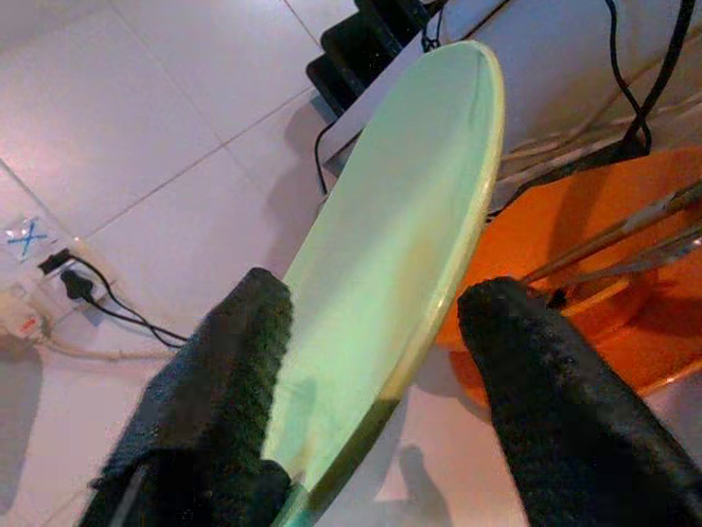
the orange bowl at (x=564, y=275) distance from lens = 30.7 centimetres.
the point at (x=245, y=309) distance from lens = 8.2 centimetres.
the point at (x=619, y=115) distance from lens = 37.6 centimetres.
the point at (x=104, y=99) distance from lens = 67.6 centimetres.
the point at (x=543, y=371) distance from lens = 7.1 centimetres.
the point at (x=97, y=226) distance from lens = 64.2 centimetres.
